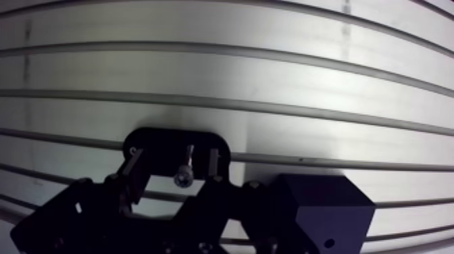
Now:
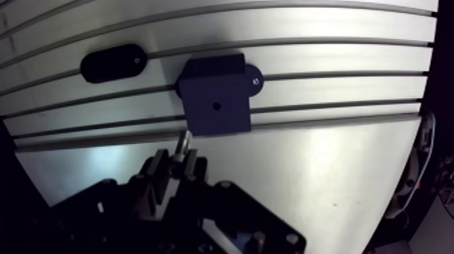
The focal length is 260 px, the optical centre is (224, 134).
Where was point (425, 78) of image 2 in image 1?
out of view
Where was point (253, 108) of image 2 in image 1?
hidden
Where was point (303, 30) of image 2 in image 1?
[400, 156]
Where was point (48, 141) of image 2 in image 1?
hidden
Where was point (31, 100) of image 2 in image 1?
[29, 158]
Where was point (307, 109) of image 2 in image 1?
[378, 240]
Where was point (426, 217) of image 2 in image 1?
out of view
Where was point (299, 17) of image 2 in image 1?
[401, 142]
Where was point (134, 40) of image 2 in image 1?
[217, 131]
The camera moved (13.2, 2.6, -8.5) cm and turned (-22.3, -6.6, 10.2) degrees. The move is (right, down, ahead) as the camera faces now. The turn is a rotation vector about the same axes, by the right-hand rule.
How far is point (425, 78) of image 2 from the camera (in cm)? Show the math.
Match in image 1: out of view, so can't triangulate
Depth by eye ≈ 32.3 cm
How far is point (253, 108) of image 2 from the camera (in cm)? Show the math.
Match in image 1: hidden, so can't triangulate
Depth by eye ≈ 37.5 cm
